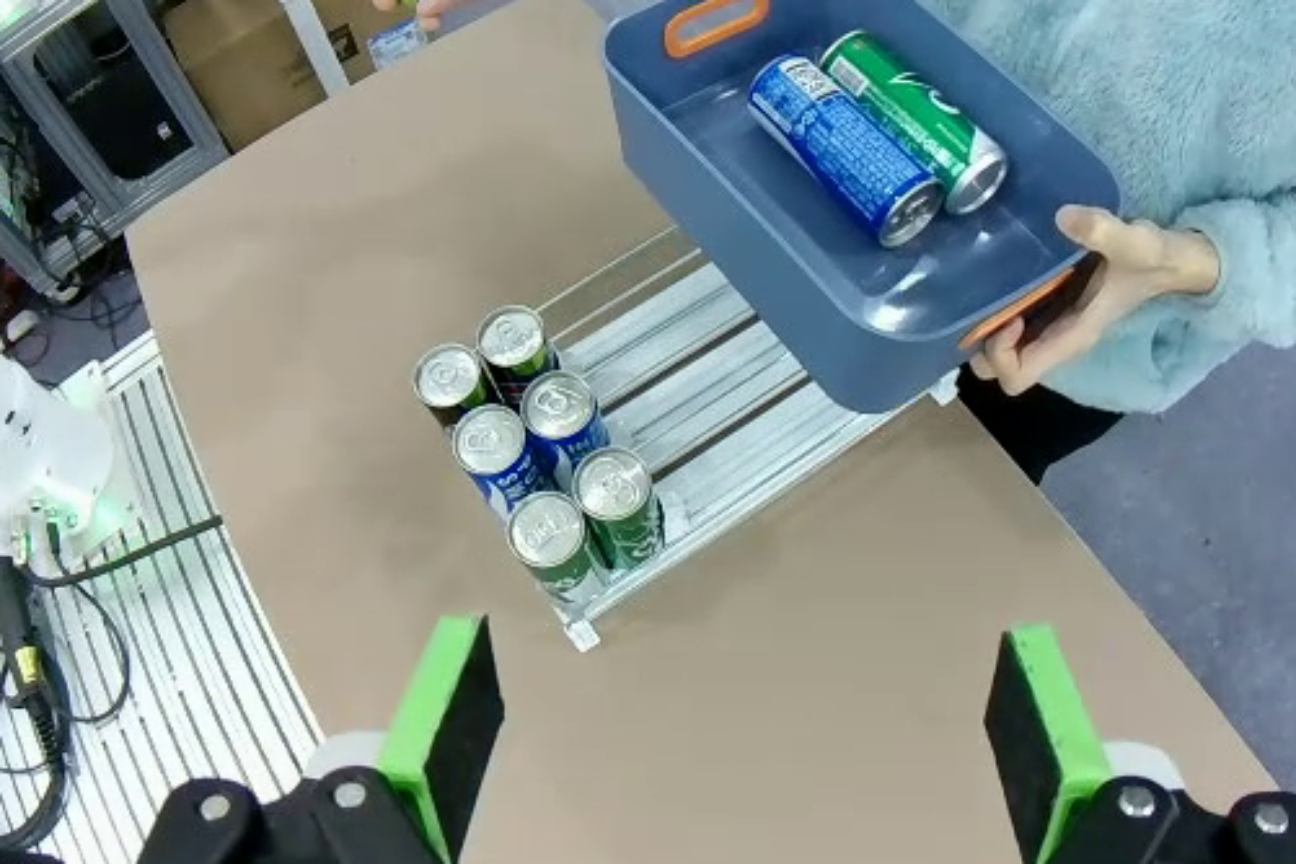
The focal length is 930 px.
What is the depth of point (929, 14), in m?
0.545
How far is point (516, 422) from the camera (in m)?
0.624
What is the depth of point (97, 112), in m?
1.811
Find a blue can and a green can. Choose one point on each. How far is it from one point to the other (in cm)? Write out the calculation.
Blue can: at (888, 192), depth ≈ 51.1 cm
Green can: at (940, 135), depth ≈ 52.8 cm
Gap in the image plane ≈ 5.3 cm
Depth gap = 52.8 − 51.1 = 1.7 cm
Total distance = √(gap in the image plane² + depth gap²) = √(5.3² + 1.7²) = 5.6 cm
